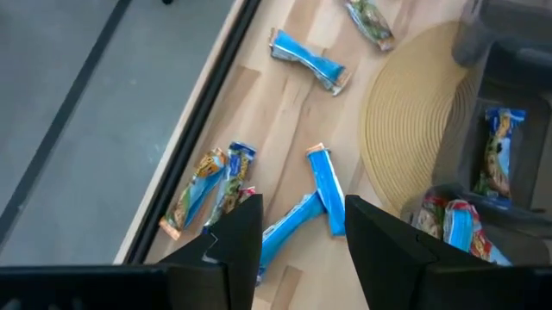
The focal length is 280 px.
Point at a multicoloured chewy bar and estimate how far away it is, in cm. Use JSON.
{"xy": [332, 74], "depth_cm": 39.5}
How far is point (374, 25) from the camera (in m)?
0.403
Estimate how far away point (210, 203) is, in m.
0.391
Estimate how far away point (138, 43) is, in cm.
146.6
